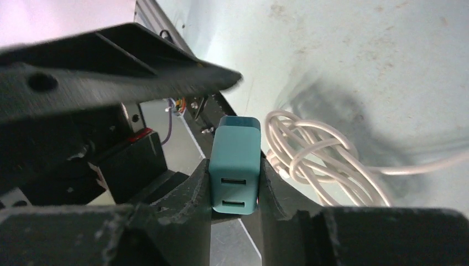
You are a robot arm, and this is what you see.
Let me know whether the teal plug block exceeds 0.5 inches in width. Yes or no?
yes

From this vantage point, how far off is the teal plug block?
about 4.7 inches

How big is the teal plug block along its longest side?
about 2.1 inches

